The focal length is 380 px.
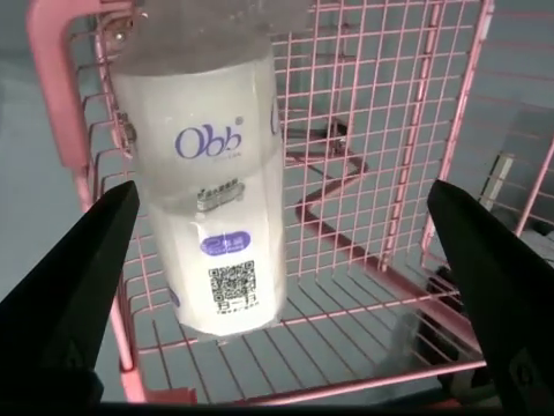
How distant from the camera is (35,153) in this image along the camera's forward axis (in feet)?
2.62

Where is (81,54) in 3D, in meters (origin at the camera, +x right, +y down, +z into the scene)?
(-0.391, -0.306, 0.722)

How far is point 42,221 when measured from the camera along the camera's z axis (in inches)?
34.42

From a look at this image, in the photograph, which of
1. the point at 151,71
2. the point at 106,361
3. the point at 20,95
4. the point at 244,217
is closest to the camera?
the point at 151,71

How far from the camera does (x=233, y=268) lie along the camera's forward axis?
0.671ft

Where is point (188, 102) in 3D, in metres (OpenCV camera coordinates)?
(-0.037, -0.044, 0.156)

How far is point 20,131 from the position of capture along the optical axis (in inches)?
30.20

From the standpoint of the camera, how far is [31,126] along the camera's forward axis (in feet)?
2.52

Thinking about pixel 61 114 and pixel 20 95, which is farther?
pixel 20 95

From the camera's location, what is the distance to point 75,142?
6.94 inches

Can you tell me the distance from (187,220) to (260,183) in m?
0.04

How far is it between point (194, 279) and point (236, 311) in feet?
0.11

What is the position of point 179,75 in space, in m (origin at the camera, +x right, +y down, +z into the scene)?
(-0.040, -0.054, 0.151)

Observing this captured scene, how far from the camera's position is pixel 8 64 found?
703mm

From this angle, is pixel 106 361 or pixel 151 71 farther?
pixel 106 361

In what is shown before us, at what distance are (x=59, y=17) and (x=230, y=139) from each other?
88 millimetres

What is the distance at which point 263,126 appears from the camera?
0.18 metres

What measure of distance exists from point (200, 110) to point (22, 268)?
39.14 inches

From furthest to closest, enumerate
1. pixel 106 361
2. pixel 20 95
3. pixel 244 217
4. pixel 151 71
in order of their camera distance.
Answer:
1. pixel 106 361
2. pixel 20 95
3. pixel 244 217
4. pixel 151 71

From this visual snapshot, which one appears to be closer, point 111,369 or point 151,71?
point 151,71

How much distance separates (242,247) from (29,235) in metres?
0.90

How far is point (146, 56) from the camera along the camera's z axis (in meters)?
0.16

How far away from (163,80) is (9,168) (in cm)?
84.5
